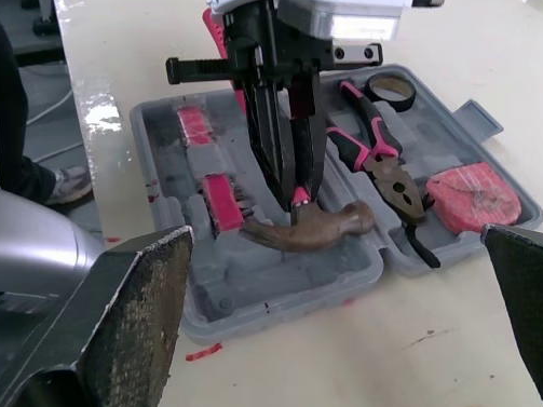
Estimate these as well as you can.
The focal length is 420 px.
Prompt: Could you figure out which of the spot at pixel [172, 321] and the red tape measure located at [473, 195] is farther away?
Response: the red tape measure located at [473, 195]

Prompt: How far away does the spot at pixel [363, 133] sit from the point where this was shot? Report lengths in millimetres.
Response: 331mm

Prompt: What's the distance from my viewpoint to the tape roll located at [390, 86]? Report lengths in millimetres.
Response: 371mm

Prompt: How far is the spot at pixel [381, 206] from where the picture was taken? Report lengths in millimetres.
Response: 280mm

Prompt: Need depth of the spot at pixel [351, 372] from the camera. Report lengths in millimetres.
Response: 222mm

